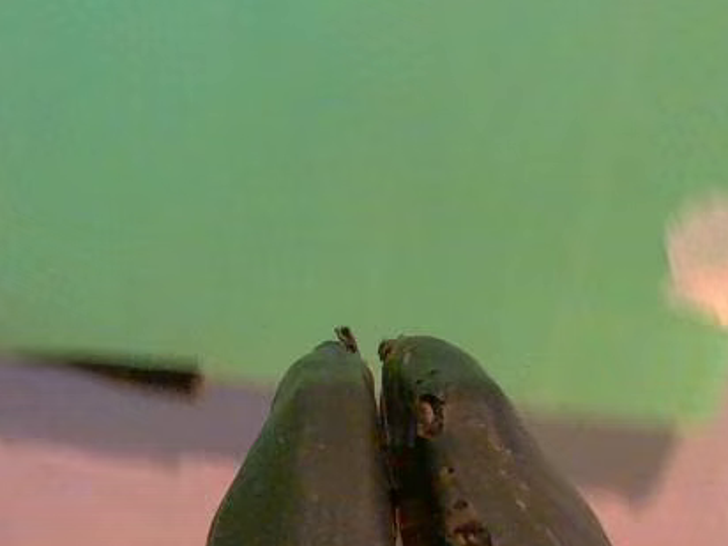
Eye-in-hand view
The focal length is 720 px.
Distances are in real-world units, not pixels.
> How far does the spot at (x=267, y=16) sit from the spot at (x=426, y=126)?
7.2 cm.
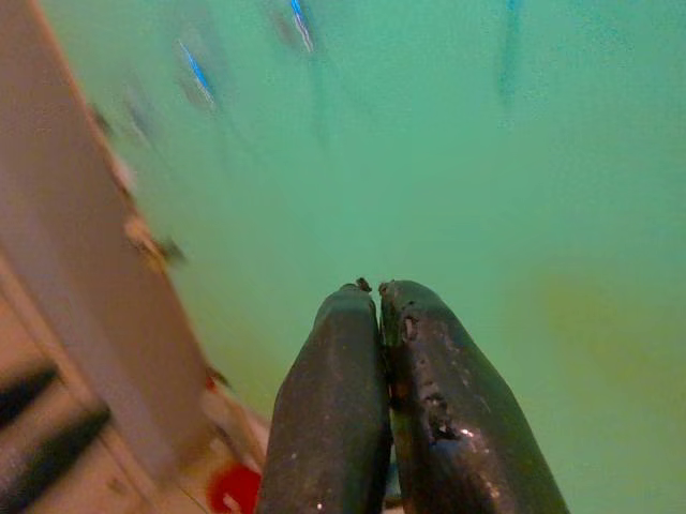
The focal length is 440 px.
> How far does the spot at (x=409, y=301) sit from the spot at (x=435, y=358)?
1.3 cm.
